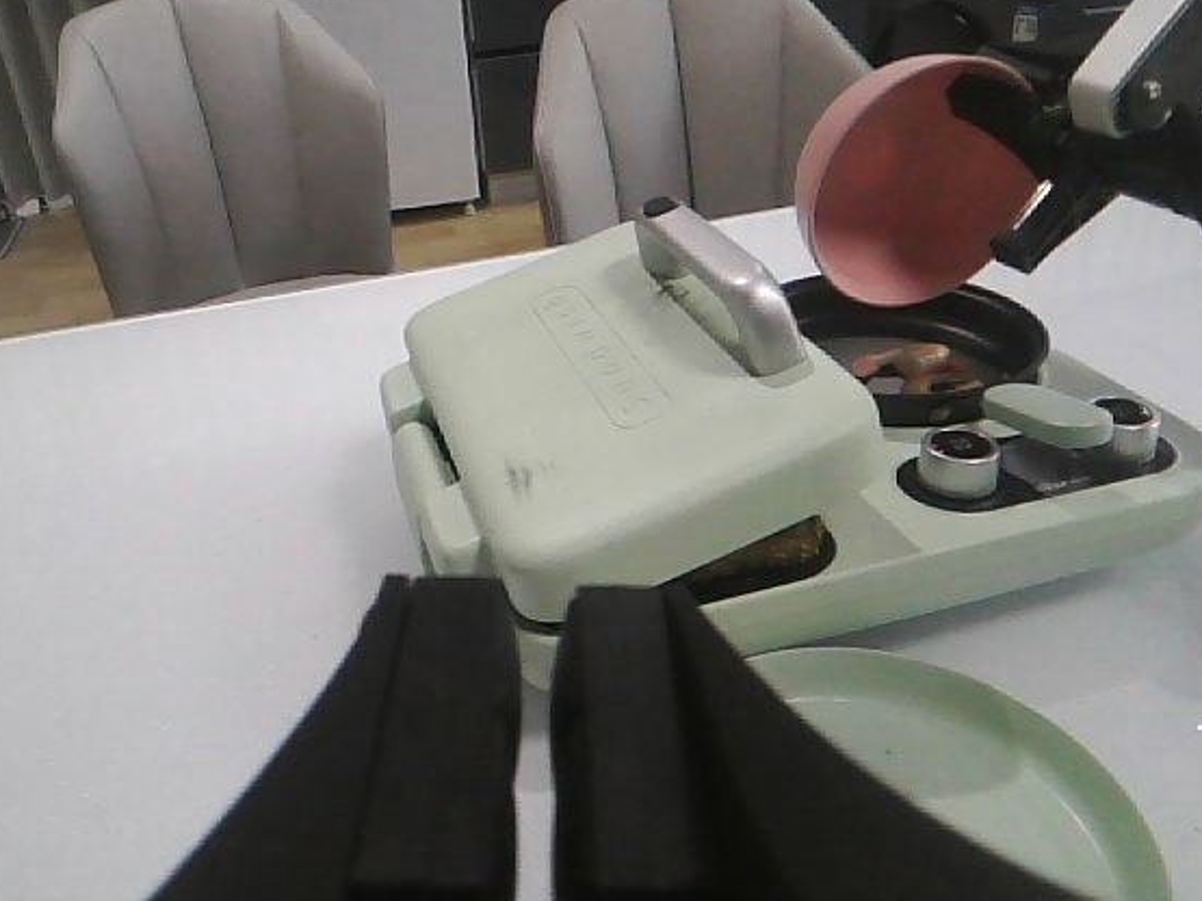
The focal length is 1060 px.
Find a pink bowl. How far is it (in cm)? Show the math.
Position in the image: (908, 191)
Edge pixels: (904, 59), (925, 297)
Size in the image = sqrt((925 - 904)**2 + (297 - 59)**2) = 239 px
True size ~ 12.5 cm
Distance from the camera = focal length * true size / size in the image = 1060 * 12.5 / 239 = 55.4 cm
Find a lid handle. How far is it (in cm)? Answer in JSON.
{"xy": [676, 241], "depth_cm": 49.1}
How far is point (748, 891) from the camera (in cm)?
7.1
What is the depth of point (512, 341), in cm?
53.6
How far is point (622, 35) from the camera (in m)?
1.411
